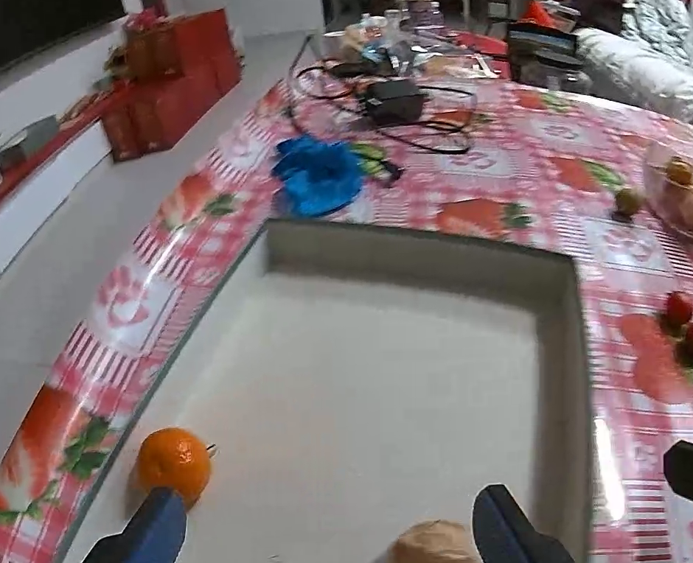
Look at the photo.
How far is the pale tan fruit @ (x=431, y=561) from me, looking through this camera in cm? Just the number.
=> 14.1
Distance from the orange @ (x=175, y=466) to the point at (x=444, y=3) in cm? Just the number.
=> 557.2
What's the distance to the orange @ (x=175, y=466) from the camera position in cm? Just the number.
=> 17.1
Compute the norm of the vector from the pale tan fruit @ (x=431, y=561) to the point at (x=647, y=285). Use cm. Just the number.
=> 26.1
